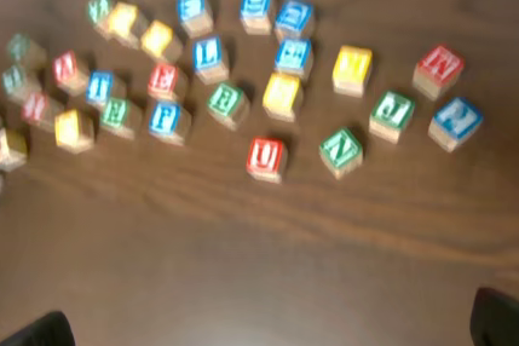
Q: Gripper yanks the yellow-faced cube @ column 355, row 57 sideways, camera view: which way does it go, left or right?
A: left
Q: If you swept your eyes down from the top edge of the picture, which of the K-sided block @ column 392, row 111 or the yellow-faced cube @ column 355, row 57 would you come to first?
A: the yellow-faced cube
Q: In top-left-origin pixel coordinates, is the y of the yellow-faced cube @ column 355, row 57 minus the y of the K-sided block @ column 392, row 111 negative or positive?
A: negative
